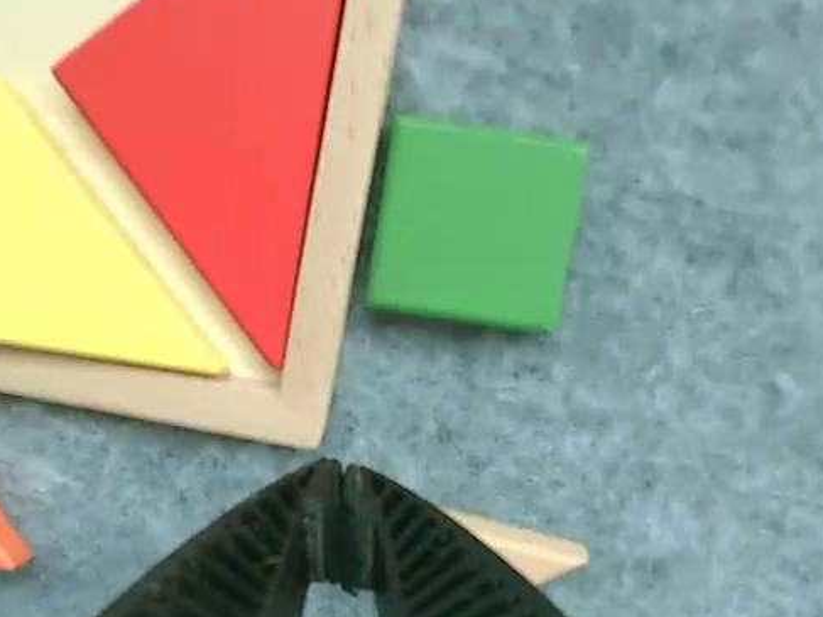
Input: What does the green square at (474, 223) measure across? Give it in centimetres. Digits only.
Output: 3.5
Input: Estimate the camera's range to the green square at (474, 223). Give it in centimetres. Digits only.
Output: 13.6
